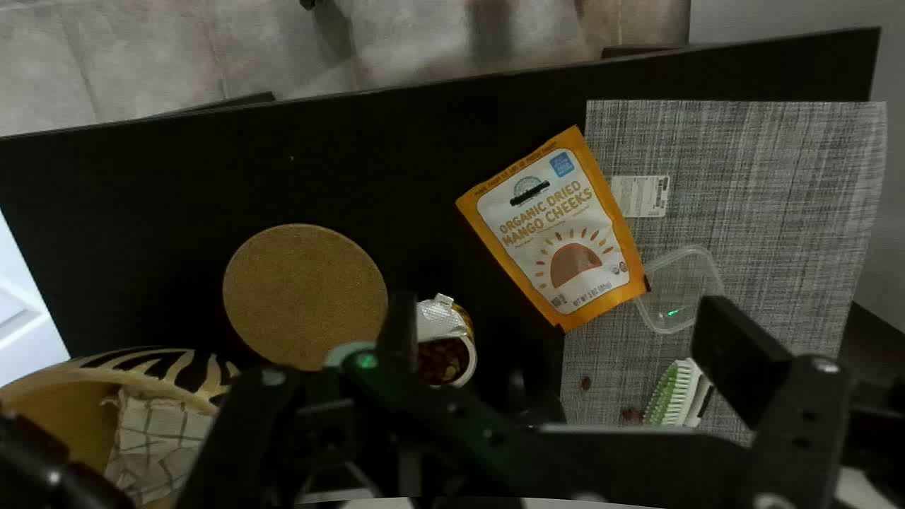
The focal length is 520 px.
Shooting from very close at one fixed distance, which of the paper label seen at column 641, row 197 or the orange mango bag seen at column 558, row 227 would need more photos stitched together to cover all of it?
The orange mango bag
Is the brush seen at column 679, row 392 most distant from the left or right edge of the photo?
Left
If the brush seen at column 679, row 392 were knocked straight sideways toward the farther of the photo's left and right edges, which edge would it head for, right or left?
Left
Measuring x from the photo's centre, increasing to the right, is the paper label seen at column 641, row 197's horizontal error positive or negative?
Positive
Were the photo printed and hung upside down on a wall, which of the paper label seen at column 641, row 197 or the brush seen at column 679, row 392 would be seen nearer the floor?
The paper label
